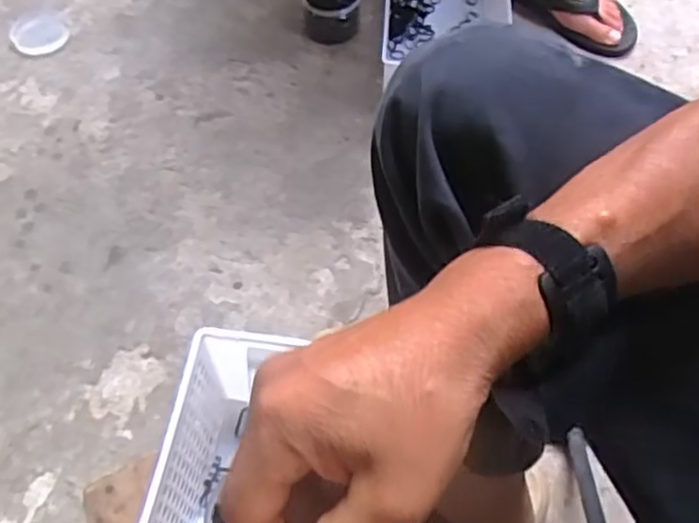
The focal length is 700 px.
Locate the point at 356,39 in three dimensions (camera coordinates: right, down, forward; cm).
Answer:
(1.0, -33.6, 103.5)

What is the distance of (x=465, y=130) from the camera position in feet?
1.14

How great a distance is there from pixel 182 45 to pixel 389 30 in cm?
31.0

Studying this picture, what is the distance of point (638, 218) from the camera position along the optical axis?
300mm

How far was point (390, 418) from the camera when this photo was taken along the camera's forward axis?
0.27 m

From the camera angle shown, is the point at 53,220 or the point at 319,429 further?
the point at 53,220

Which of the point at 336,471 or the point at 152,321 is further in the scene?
the point at 152,321

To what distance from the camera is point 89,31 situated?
3.355ft

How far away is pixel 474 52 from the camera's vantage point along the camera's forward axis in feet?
1.18

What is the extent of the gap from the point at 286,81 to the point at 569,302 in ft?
2.53

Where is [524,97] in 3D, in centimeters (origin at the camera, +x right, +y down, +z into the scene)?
(8.9, -8.3, 35.0)

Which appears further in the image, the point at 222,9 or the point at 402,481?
the point at 222,9

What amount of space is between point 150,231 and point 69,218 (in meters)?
0.10

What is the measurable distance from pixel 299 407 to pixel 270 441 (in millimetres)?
17

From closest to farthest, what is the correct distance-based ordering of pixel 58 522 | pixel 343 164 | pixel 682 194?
pixel 682 194, pixel 58 522, pixel 343 164

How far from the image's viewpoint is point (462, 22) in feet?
3.52

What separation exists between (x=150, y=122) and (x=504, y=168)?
697mm

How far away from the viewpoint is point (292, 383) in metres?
0.27

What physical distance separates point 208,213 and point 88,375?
9.11 inches

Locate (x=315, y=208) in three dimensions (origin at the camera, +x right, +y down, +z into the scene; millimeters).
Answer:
(-42, -67, 873)

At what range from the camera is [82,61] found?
99.5 centimetres

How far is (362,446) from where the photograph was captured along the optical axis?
265 mm

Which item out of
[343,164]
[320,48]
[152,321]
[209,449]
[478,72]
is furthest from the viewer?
[320,48]
